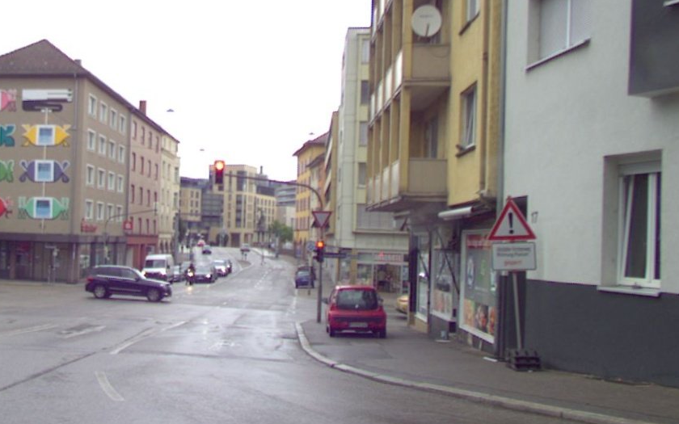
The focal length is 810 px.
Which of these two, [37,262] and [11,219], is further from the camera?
[37,262]

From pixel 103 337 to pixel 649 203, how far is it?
1192 cm

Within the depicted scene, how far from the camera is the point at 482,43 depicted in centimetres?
1869

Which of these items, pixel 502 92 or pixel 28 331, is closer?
pixel 502 92

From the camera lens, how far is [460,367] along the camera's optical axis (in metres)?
15.8

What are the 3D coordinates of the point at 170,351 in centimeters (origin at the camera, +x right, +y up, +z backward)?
(-349, -284, -1646)

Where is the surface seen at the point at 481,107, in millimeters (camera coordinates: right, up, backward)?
(3112, 2322, -19754)

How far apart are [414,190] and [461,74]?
3020 mm

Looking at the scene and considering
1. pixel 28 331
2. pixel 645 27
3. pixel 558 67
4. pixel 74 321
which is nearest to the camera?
pixel 645 27

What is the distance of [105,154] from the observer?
66.8m

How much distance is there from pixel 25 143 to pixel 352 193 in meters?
25.3

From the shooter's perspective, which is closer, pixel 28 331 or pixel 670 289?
pixel 670 289

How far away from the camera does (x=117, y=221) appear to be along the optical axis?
7141 centimetres

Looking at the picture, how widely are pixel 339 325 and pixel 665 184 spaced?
1151 cm

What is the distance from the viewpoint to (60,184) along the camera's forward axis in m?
59.5

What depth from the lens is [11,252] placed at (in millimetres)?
59166

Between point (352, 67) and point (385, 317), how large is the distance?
4072 centimetres

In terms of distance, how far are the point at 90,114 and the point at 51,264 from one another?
12570mm

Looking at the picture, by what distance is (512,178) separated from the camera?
17.2m

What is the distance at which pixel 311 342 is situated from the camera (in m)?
22.0

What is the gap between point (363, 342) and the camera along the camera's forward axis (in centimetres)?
2279

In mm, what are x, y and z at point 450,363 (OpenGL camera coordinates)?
(2022, -2825, -16242)

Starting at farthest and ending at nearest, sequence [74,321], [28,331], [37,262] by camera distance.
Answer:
1. [37,262]
2. [74,321]
3. [28,331]
